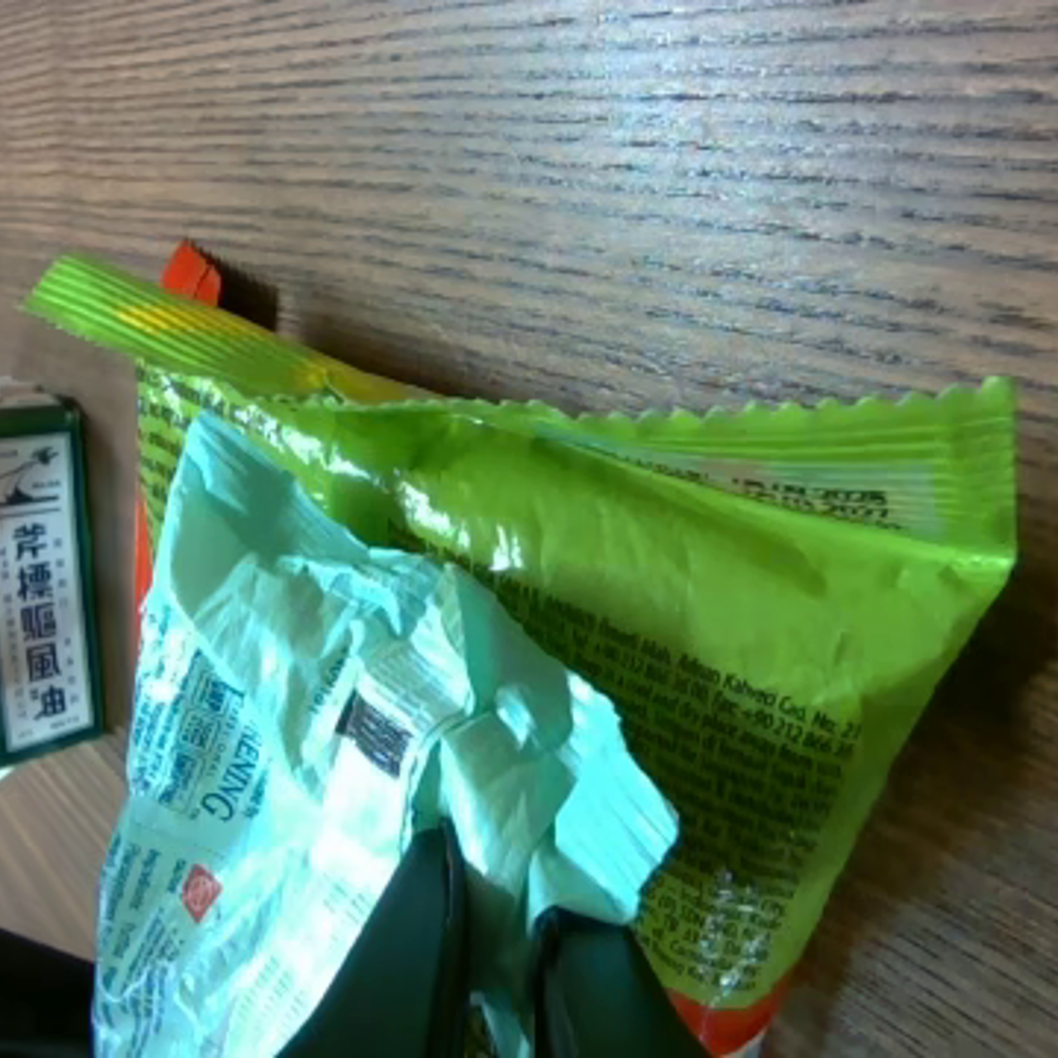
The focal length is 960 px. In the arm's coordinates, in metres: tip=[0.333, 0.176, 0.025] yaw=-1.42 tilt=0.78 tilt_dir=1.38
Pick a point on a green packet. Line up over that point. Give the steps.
Green packet: pixel (762, 586)
Going straight down, the gripper lands at: (711, 753)
Offset right in the picture ≈ 0.017 m
Offset up in the picture ≈ 0.030 m
Picture right, in the arm's axes = (cos(yaw), sin(yaw)) = (cos(-1.42), sin(-1.42)) = (0.150, -0.989)
Picture up, in the arm's axes = (-sin(yaw), cos(yaw)) = (0.989, 0.150)
Move = offset right × picture right + offset up × picture up = 0.017 × (0.150, -0.989) + 0.030 × (0.989, 0.150) = (0.032, -0.012) m
New position = tip + move = (0.333, 0.176) + (0.032, -0.012) = (0.365, 0.164) m
Length of the move = √(0.032² + (-0.012)²) = 0.034 m
Lined up to begin with (within 0.02 m)? 0.034 ≥ 0.02, so no
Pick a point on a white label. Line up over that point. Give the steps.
White label: pixel (24, 468)
Going straight down, the gripper lands at: (711, 753)
Offset right in the picture ≈ -0.191 m
Offset up in the picture ≈ 0.021 m
Picture right, in the arm's axes = (cos(yaw), sin(yaw)) = (cos(-1.42), sin(-1.42)) = (0.150, -0.989)
Picture up, in the arm's axes = (-sin(yaw), cos(yaw)) = (0.989, 0.150)
Move = offset right × picture right + offset up × picture up = -0.191 × (0.150, -0.989) + 0.021 × (0.989, 0.150) = (-0.008, 0.192) m
New position = tip + move = (0.333, 0.176) + (-0.008, 0.192) = (0.325, 0.368) m
Length of the move = √((-0.008)² + 0.192²) = 0.192 m
Lined up to begin with (within 0.02 m)? 0.192 ≥ 0.02, so no
